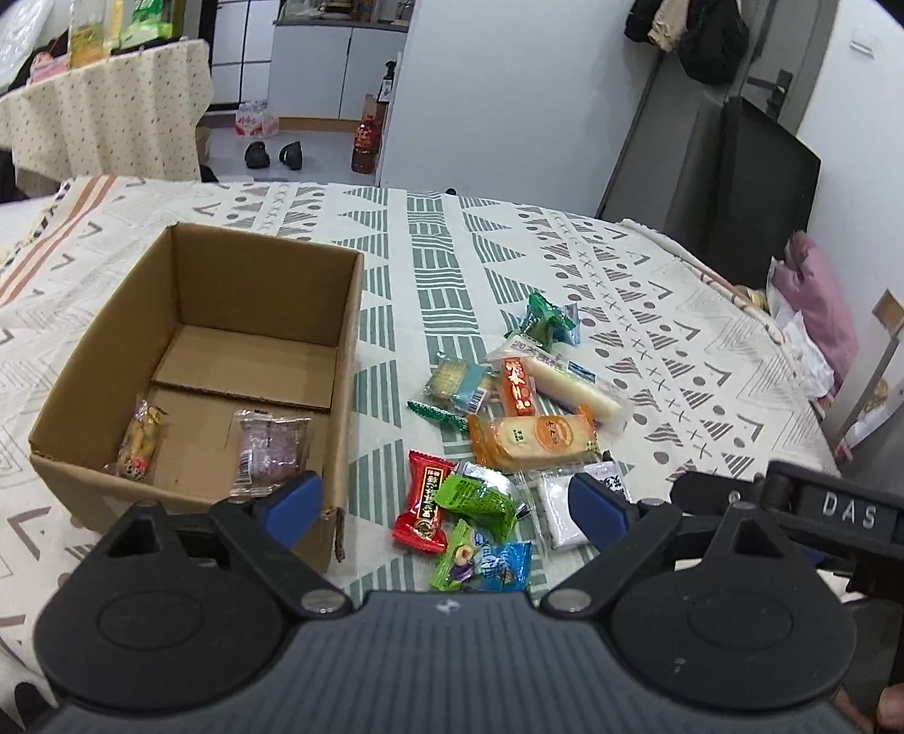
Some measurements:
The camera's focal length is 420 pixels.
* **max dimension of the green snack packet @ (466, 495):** 5.2 cm.
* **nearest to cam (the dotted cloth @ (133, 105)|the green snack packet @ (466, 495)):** The green snack packet.
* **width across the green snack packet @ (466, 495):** 2.3 cm.
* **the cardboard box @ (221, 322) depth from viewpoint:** 30.5 cm.
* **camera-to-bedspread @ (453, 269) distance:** 48.1 cm.
